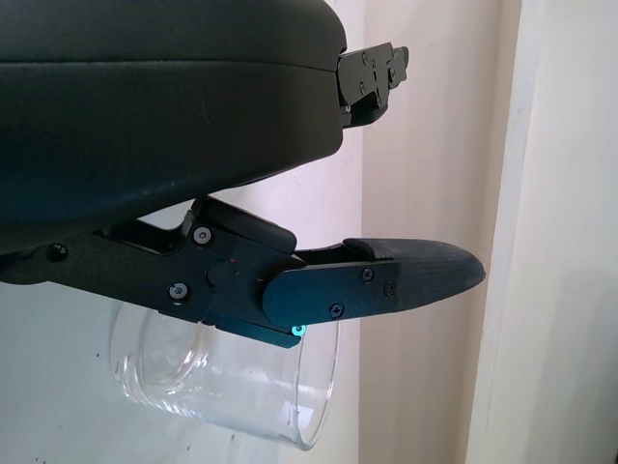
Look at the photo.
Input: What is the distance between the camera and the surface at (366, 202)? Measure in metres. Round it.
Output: I'd say 0.54 metres.
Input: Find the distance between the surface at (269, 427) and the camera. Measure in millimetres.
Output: Estimated at 139 millimetres.
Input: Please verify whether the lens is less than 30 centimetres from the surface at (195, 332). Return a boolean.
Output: True
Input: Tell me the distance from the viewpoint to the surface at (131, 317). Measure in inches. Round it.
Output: It's 6 inches away.
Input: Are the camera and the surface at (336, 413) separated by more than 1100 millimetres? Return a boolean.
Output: False
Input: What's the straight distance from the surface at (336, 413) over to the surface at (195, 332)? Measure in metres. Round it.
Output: About 0.37 metres.
